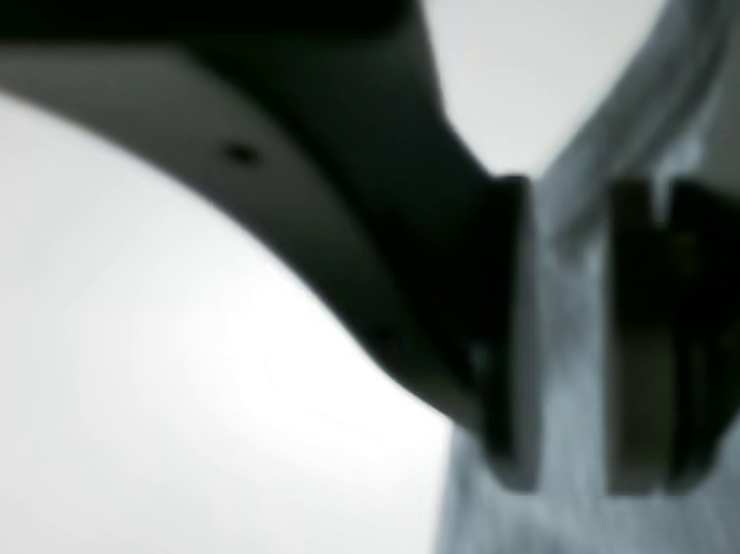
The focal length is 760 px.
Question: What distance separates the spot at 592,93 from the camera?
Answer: 0.219m

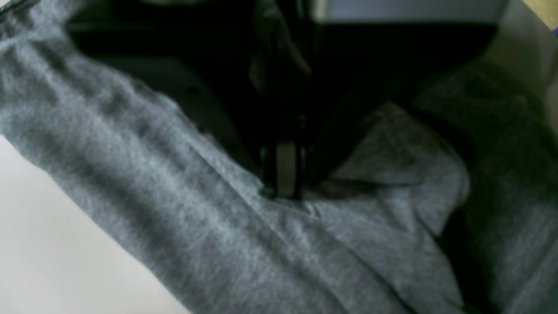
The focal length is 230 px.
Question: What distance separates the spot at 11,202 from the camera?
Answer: 0.138m

